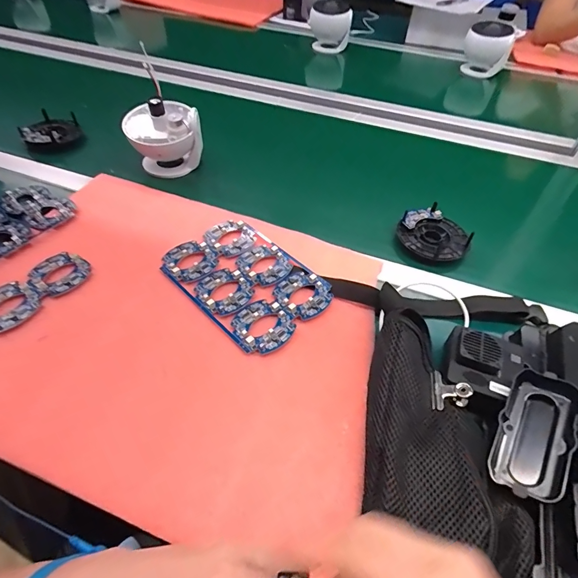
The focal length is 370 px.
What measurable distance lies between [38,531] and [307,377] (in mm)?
263

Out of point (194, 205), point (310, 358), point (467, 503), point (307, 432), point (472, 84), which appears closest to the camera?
point (467, 503)

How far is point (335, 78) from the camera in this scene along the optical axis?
1.168 metres

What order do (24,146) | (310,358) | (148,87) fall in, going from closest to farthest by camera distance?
(310,358) < (24,146) < (148,87)

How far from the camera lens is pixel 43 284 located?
442 mm

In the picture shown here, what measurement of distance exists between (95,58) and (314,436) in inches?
44.62

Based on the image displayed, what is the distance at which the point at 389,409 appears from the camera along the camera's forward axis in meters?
0.317

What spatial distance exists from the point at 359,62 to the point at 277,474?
1.214 meters

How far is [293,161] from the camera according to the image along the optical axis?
111.6cm

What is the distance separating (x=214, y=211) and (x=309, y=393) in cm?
30.3

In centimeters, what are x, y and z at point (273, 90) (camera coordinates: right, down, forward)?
(-3.7, -48.6, 89.6)

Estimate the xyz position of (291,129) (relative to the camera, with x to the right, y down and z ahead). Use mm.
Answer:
(7, -445, 1021)

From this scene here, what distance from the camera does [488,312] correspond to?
44.5 cm

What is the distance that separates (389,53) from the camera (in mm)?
1151

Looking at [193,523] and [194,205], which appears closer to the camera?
[193,523]

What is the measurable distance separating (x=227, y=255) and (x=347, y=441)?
277mm

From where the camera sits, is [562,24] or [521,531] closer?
[521,531]

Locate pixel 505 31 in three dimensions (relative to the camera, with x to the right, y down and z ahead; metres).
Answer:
(0.554, -0.658, 0.936)

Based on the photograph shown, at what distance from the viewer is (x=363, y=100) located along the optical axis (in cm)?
88.0

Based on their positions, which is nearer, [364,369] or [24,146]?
[364,369]

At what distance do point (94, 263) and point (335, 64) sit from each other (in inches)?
39.88

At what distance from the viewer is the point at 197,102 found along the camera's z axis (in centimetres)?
84.6

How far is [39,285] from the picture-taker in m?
0.440
